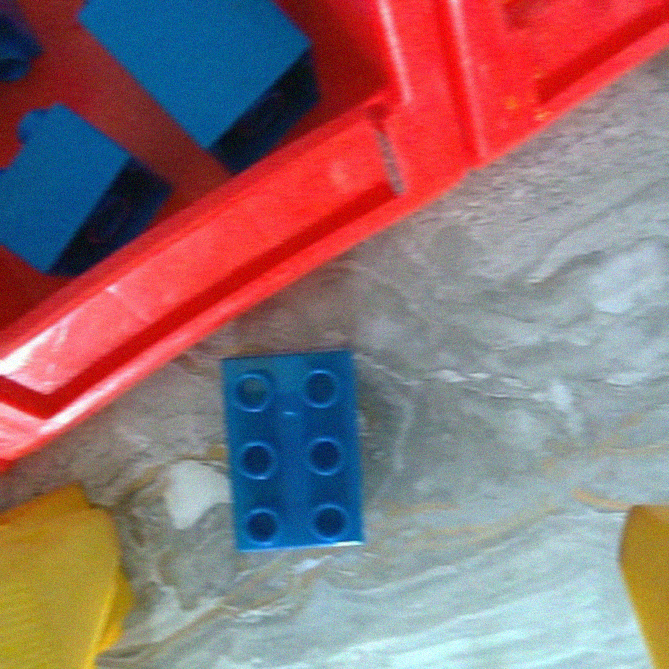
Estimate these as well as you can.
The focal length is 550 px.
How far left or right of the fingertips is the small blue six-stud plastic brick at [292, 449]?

Roughly 1.8 cm to the left.

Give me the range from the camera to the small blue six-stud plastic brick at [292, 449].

Somewhere near 13.1 cm.

